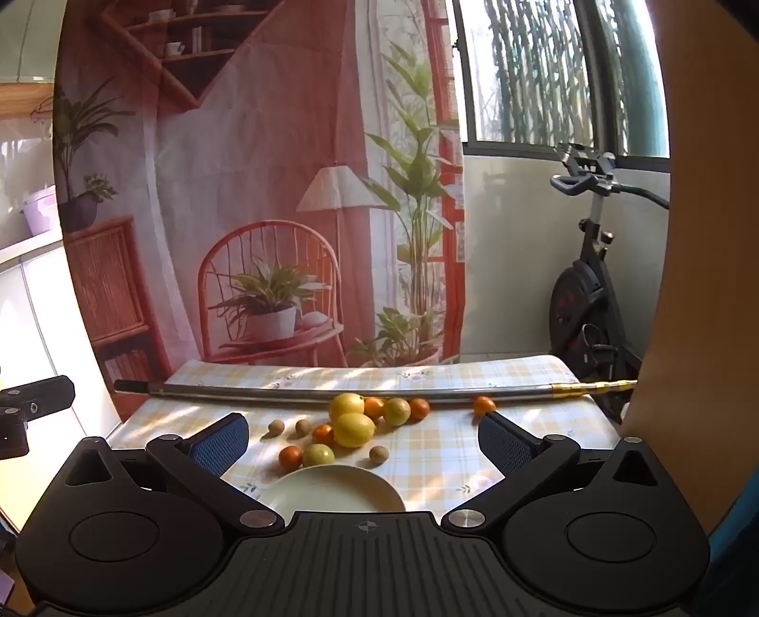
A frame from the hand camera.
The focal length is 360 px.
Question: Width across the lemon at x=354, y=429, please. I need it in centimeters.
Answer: The lemon at x=354, y=429 measures 6.2 cm across.

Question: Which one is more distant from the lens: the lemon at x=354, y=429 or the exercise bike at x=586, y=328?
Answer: Out of the lemon at x=354, y=429 and the exercise bike at x=586, y=328, the one further from the camera is the exercise bike.

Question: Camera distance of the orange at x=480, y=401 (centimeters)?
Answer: The camera sees the orange at x=480, y=401 at a depth of 57.1 cm.

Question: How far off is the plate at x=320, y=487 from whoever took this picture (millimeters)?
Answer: From the viewpoint of this photo, the plate at x=320, y=487 is 457 mm away.

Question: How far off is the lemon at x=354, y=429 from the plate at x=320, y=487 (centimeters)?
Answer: Measured in 3D, the distance from the plate at x=320, y=487 to the lemon at x=354, y=429 is 10.3 cm.

